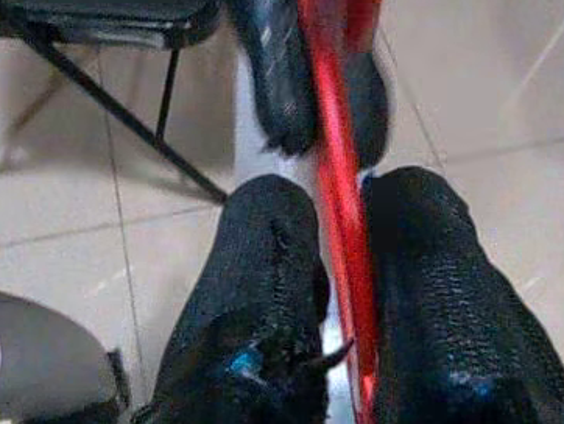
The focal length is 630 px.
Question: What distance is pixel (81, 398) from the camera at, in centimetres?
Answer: Depth: 54.1 cm.

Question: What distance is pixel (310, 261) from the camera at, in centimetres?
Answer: Depth: 7.7 cm.

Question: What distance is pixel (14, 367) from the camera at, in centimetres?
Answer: Depth: 44.2 cm.

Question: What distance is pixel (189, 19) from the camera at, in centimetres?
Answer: Depth: 75.8 cm.

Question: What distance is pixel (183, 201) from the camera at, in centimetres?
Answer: Depth: 104.6 cm.

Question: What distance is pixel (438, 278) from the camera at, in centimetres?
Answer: Depth: 6.9 cm.

